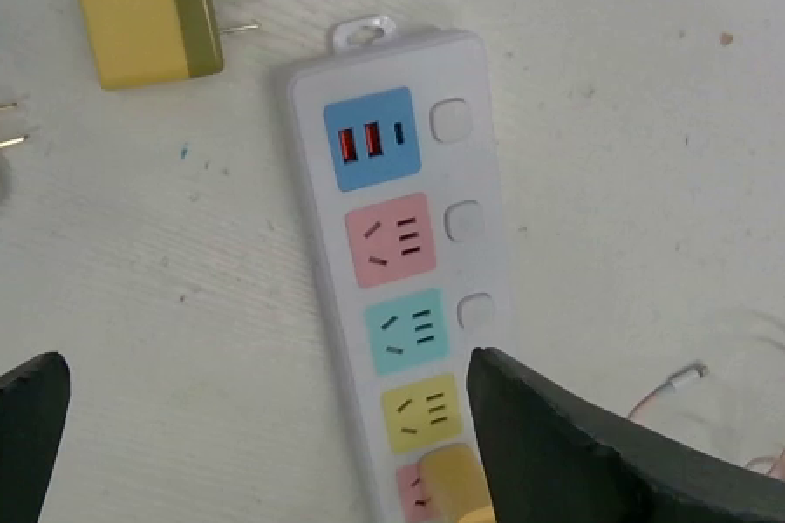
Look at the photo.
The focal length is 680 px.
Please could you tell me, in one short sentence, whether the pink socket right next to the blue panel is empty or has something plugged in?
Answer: That pink socket is empty.
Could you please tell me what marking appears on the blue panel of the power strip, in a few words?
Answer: Two red-lined USB-style ports and one small dark port
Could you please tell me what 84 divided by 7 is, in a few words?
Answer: It is 12
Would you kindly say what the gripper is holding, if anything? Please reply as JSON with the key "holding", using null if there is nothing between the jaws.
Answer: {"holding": null}
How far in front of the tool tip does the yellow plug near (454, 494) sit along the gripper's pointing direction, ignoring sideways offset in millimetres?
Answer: 31 millimetres
